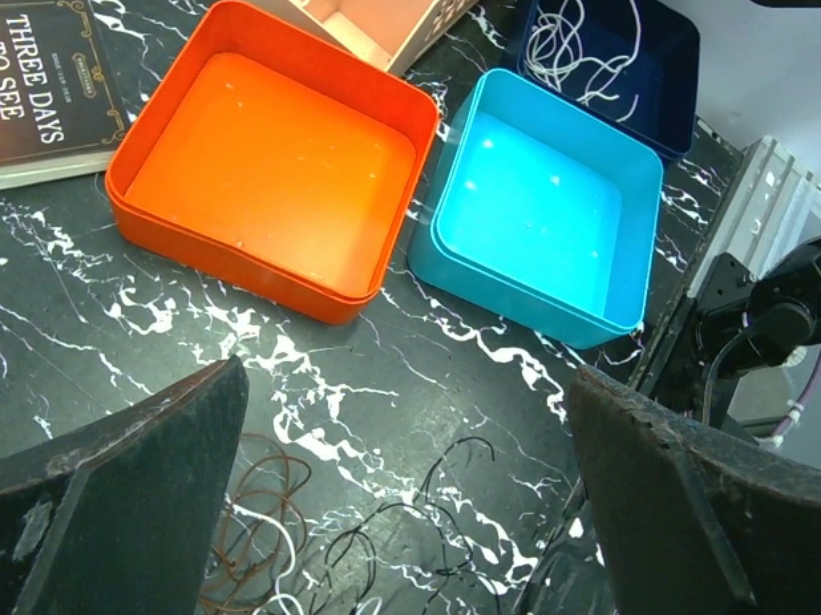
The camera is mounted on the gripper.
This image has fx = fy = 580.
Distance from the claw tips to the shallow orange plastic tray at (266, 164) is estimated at 334 mm.
